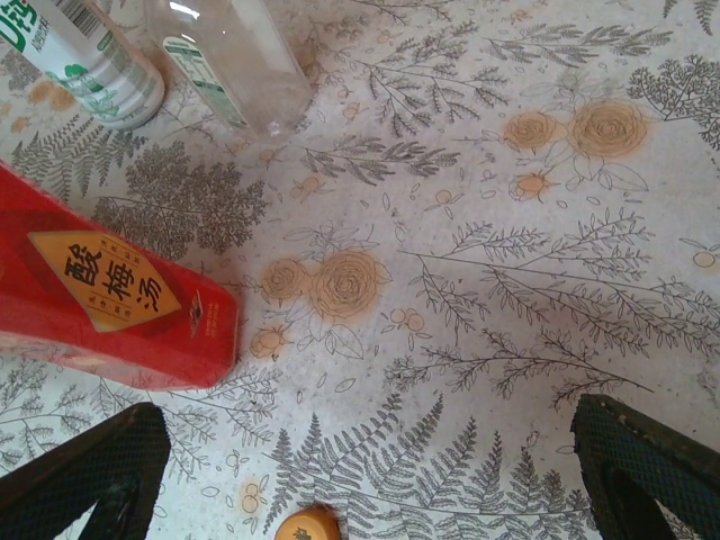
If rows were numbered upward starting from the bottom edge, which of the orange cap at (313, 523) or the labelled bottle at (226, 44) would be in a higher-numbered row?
the labelled bottle
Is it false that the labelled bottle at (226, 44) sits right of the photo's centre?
yes
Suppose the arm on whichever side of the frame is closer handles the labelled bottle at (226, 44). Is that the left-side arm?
yes
